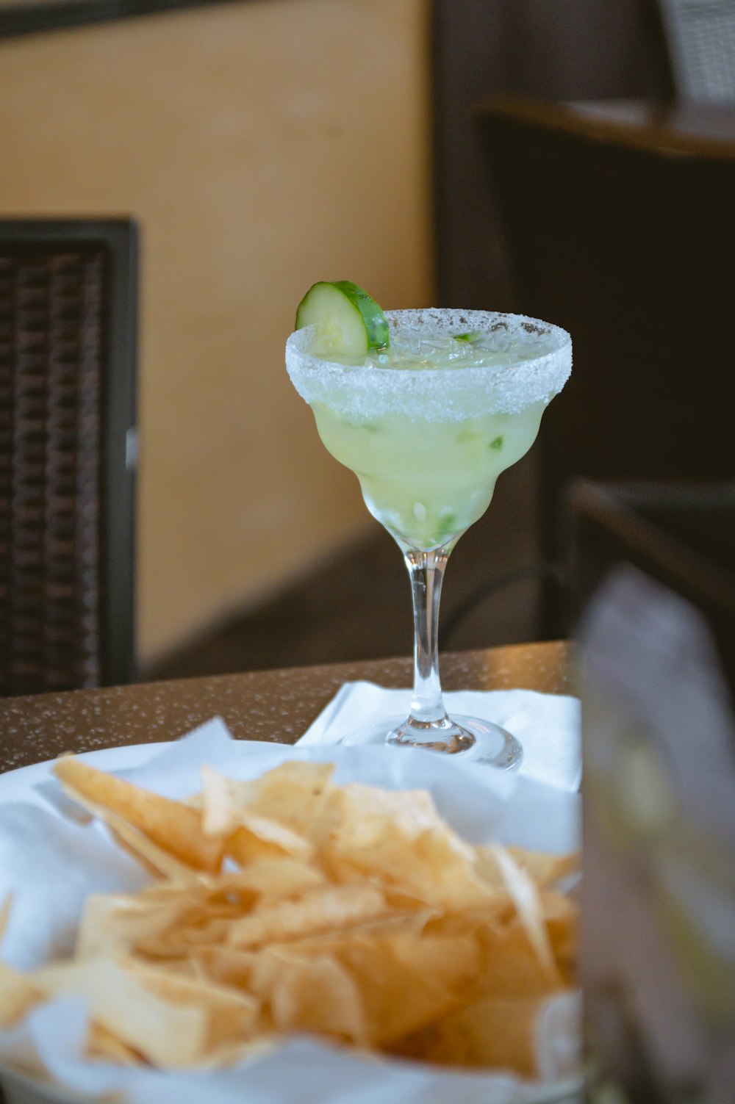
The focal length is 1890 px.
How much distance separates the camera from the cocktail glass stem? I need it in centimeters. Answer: 74.4
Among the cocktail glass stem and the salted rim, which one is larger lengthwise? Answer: salted rim
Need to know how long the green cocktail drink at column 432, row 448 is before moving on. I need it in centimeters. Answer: 17.7
